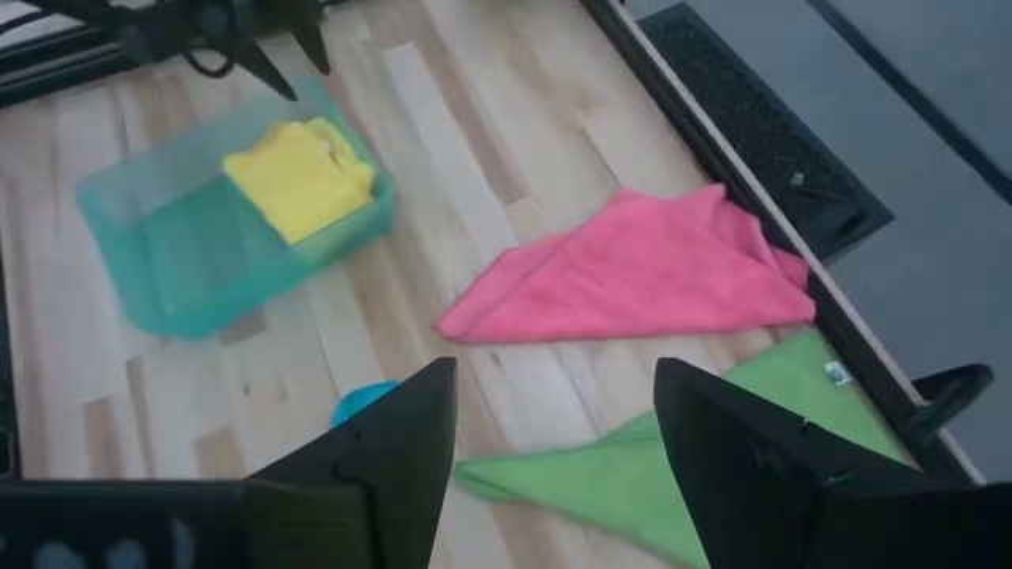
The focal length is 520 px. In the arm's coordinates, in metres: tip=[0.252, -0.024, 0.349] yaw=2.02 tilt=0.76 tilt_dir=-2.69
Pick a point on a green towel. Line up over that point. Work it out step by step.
Green towel: at (603, 482)
Going straight down, the gripper lands at: (517, 469)
Error right in the picture: about 0.073 m
Error up in the picture: about -0.010 m
Picture right, in the arm's axes = (cos(yaw), sin(yaw)) = (cos(2.02), sin(2.02)) = (-0.434, 0.901)
Picture up, in the arm's axes = (-sin(yaw), cos(yaw)) = (-0.901, -0.434)
Move = error right * picture right + error up * picture up = 0.073 * (-0.434, 0.901) + (-0.010) * (-0.901, -0.434) = (-0.023, 0.070) m
Target = tip + move = (0.252, -0.024) + (-0.023, 0.070) = (0.229, 0.046) m
Length of the move = sqrt((-0.023)^2 + 0.070^2) = 0.074 m
Lined up before moving (within 0.02 m)? 0.074 >= 0.02, so no
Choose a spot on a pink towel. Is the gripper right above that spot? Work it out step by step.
Pink towel: at (669, 267)
Going straight down, the gripper lands at: (517, 469)
Error right in the picture: about 0.153 m
Error up in the picture: about 0.193 m
Picture right, in the arm's axes = (cos(yaw), sin(yaw)) = (cos(2.02), sin(2.02)) = (-0.434, 0.901)
Picture up, in the arm's axes = (-sin(yaw), cos(yaw)) = (-0.901, -0.434)
Move = error right * picture right + error up * picture up = 0.153 * (-0.434, 0.901) + 0.193 * (-0.901, -0.434) = (-0.240, 0.054) m
Target = tip + move = (0.252, -0.024) + (-0.240, 0.054) = (0.012, 0.030) m
Length of the move = sqrt((-0.240)^2 + 0.054^2) = 0.246 m
Lined up (within 0.02 m)? 0.246 >= 0.02, so no
